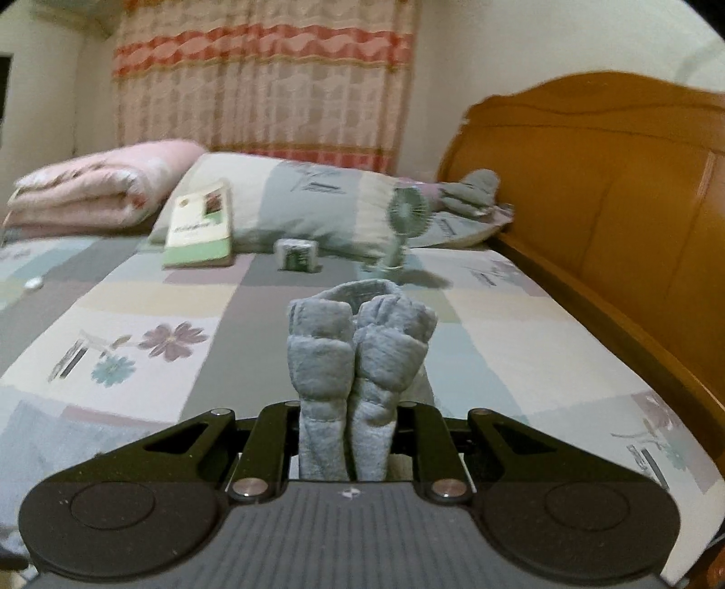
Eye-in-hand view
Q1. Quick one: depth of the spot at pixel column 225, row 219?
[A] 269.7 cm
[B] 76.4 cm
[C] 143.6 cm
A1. [B]

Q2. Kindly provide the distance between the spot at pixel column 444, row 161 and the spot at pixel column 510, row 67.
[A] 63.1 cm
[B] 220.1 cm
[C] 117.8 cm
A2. [A]

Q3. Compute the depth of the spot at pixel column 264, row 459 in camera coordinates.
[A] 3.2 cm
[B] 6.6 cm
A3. [B]

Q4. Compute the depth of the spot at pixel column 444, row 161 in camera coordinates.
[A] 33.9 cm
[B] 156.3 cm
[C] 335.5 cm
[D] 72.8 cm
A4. [B]

